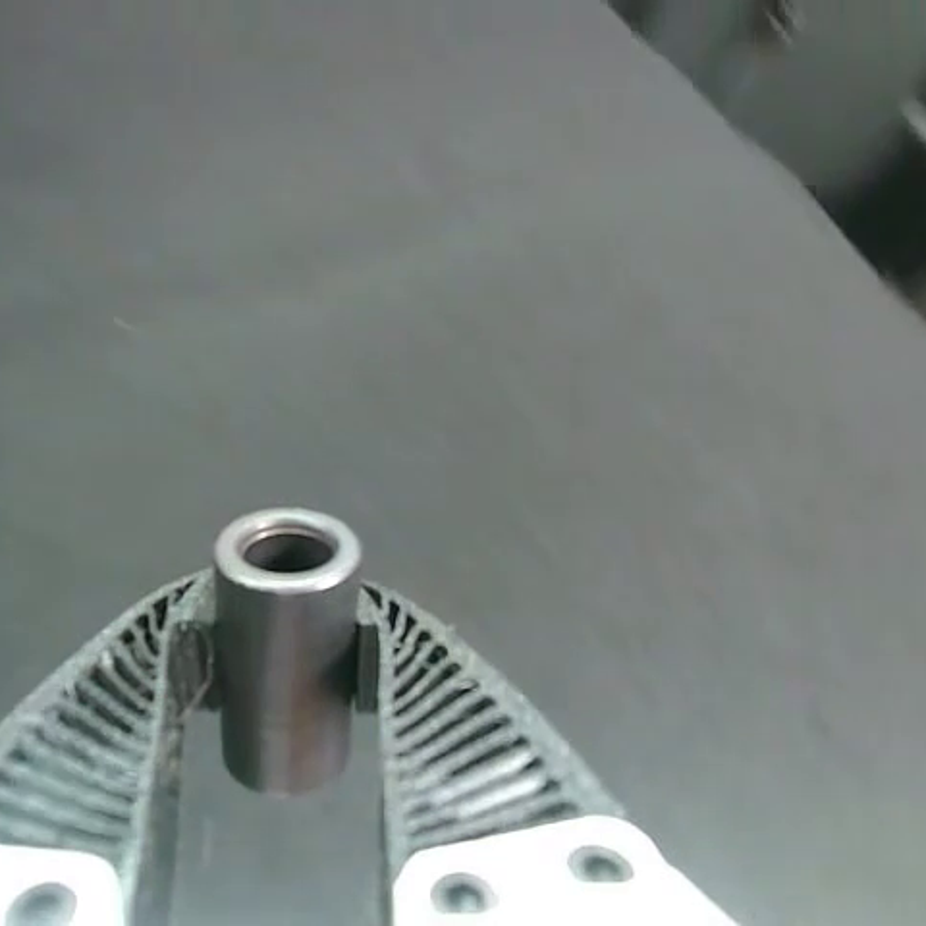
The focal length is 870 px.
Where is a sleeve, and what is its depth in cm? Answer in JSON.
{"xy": [284, 597], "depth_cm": 11.3}
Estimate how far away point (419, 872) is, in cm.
7.5
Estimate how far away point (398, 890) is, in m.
0.075
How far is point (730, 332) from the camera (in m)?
0.338
